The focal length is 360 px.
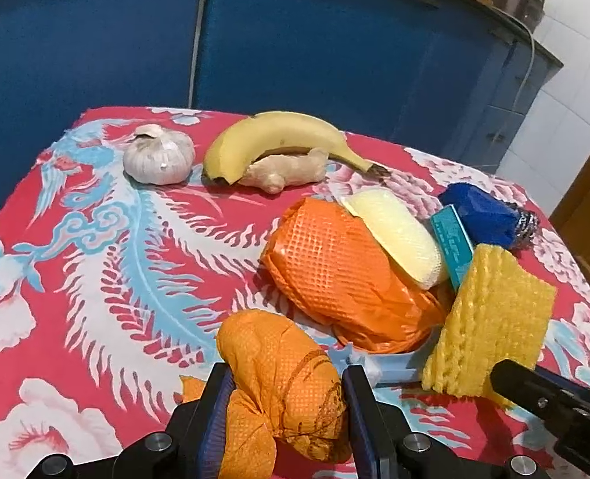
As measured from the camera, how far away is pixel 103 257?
0.193 metres

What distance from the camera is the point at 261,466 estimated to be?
0.300 feet

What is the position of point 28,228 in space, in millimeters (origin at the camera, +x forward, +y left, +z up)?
(196, 181, 13)

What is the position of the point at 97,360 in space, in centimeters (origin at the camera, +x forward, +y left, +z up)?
(14.6, 9.5, -5.6)

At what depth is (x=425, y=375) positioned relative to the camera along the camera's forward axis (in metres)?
0.150

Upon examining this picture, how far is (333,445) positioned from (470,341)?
0.088 m

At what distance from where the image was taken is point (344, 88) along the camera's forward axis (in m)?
0.617

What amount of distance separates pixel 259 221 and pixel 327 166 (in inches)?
4.20

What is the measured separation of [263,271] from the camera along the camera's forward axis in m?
0.212

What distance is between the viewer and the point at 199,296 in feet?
0.618

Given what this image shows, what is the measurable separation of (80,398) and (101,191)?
0.157 meters

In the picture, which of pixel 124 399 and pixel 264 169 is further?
pixel 264 169

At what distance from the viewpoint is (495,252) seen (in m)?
0.159

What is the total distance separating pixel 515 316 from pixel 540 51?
3.852 feet

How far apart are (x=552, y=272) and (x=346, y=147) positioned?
243 millimetres

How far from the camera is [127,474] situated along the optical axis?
5.7 cm

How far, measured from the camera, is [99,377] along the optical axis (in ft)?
0.460

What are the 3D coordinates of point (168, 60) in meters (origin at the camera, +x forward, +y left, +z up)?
(0.420, 0.167, 0.246)

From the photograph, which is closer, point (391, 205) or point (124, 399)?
point (124, 399)

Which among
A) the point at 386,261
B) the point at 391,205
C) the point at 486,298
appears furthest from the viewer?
the point at 391,205

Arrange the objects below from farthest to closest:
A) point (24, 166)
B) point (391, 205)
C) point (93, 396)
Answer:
point (24, 166) > point (391, 205) > point (93, 396)

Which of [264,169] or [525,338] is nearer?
[525,338]

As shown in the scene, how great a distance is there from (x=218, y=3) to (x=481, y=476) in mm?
519
